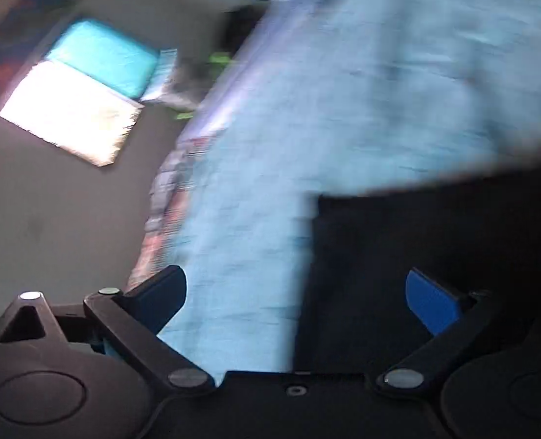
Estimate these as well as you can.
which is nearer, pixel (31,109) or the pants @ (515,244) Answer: the pants @ (515,244)
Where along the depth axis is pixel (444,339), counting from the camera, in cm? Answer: 6.8 centimetres
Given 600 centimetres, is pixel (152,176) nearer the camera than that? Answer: yes
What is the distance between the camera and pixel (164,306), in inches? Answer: 4.6 inches
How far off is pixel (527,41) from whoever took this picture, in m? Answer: 0.166 metres
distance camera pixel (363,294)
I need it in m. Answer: 0.212 metres
